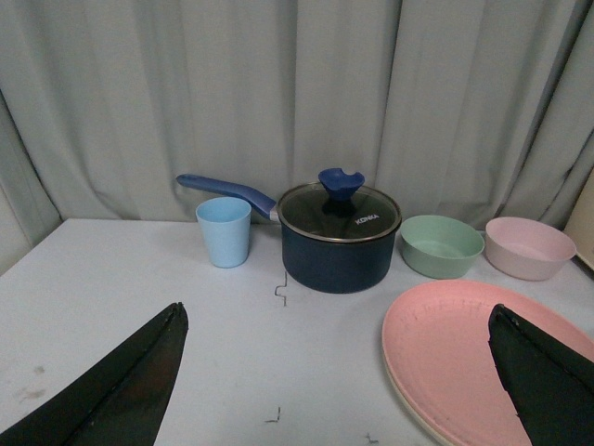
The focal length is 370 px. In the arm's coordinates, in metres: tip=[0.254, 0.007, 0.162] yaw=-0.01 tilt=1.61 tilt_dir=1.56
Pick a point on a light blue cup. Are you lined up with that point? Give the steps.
Light blue cup: pixel (225, 243)
Spot straight below the gripper: below the image
Gap right in the image ≈ -0.099 m
Gap up in the image ≈ 0.367 m
Image right, in the arm's axes = (cos(yaw), sin(yaw)) = (cos(-0.01), sin(-0.01)) = (1.000, -0.010)
Image up, in the arm's axes = (-sin(yaw), cos(yaw)) = (0.010, 1.000)
Move = gap right × image right + gap up × image up = -0.099 × (1.000, -0.010) + 0.367 × (0.010, 1.000) = (-0.095, 0.368) m
Goal = tip + move = (0.254, 0.007) + (-0.095, 0.368) = (0.159, 0.375) m
Distance to move = √((-0.095)² + 0.368²) = 0.380 m
Lined up (within 0.02 m)? 0.380 ≥ 0.02, so no
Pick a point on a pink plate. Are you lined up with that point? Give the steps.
Pink plate: pixel (440, 364)
Spot straight below the gripper: below the image
Gap right in the image ≈ 0.152 m
Gap up in the image ≈ 0.199 m
Image right, in the arm's axes = (cos(yaw), sin(yaw)) = (cos(-0.01), sin(-0.01)) = (1.000, -0.010)
Image up, in the arm's axes = (-sin(yaw), cos(yaw)) = (0.010, 1.000)
Move = gap right × image right + gap up × image up = 0.152 × (1.000, -0.010) + 0.199 × (0.010, 1.000) = (0.154, 0.197) m
Goal = tip + move = (0.254, 0.007) + (0.154, 0.197) = (0.408, 0.204) m
Distance to move = √(0.154² + 0.197²) = 0.250 m
Lined up (within 0.02 m)? 0.250 ≥ 0.02, so no
